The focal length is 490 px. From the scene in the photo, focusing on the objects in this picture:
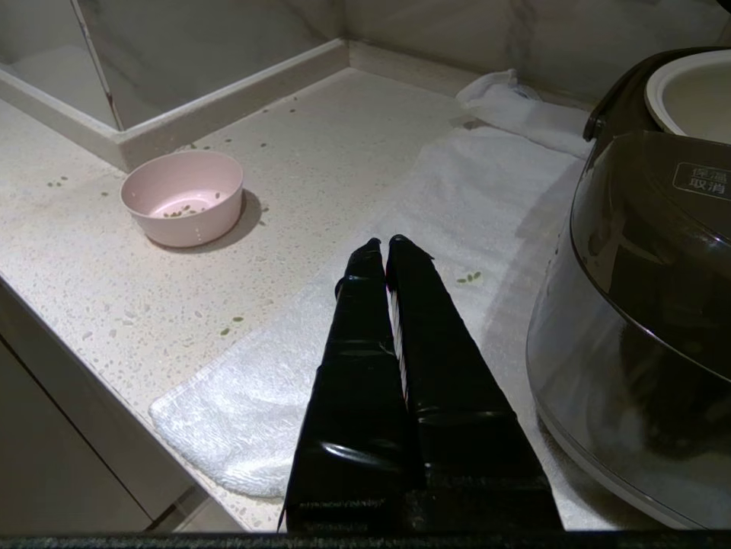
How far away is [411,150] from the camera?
0.60 meters

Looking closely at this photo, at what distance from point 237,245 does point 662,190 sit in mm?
376

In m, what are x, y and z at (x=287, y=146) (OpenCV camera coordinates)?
(-0.100, -0.162, 0.615)

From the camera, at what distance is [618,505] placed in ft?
0.94

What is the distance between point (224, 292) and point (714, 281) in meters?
0.36

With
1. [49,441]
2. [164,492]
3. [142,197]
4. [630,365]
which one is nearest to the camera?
[630,365]

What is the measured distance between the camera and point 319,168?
575mm

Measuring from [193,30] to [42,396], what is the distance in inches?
20.44

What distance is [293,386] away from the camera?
350 mm

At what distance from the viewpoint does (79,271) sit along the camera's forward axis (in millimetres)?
451

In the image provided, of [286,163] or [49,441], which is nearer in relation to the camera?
[286,163]

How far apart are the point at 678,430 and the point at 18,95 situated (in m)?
0.83

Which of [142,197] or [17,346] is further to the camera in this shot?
[17,346]

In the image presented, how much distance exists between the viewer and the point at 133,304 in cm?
42.0

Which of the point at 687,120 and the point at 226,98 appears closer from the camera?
the point at 687,120

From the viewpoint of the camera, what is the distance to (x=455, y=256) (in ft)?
1.49

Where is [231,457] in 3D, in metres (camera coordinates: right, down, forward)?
(-0.087, 0.118, 0.309)

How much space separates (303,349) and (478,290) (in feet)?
0.52

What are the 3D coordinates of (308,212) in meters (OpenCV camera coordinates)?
(-0.061, -0.065, 0.514)

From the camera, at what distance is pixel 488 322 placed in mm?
393

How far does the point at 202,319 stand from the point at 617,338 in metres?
0.32

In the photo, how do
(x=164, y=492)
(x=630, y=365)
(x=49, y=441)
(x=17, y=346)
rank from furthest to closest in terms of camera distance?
(x=164, y=492) → (x=49, y=441) → (x=17, y=346) → (x=630, y=365)

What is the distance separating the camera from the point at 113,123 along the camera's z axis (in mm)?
554
